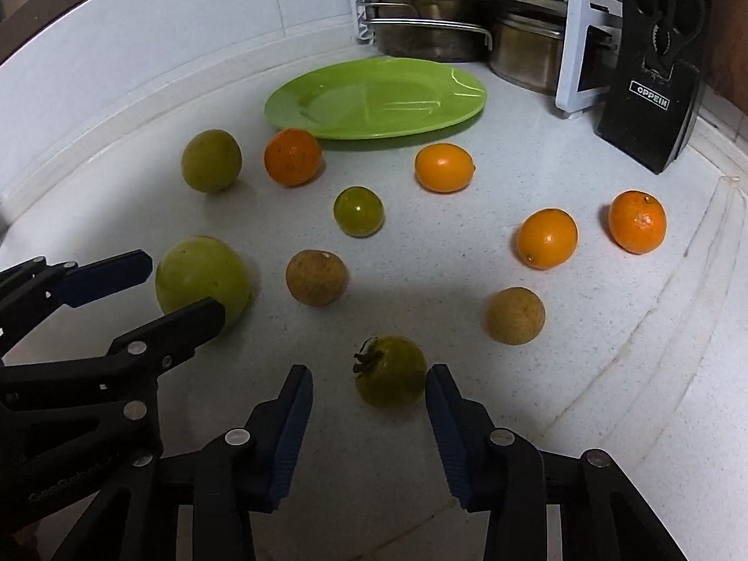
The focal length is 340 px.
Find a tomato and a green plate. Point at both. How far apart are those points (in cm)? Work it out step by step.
Tomato: at (389, 369), depth ≈ 12.1 cm
Green plate: at (359, 99), depth ≈ 31.5 cm
Gap across the image ≈ 22.2 cm
Depth gap = 31.5 - 12.1 = 19.4 cm
Distance = √(gap across the image² + depth gap²) = √(22.2² + 19.4²) = 29.5 cm
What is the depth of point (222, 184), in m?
0.228
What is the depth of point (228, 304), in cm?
15.0
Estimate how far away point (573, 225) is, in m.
0.153
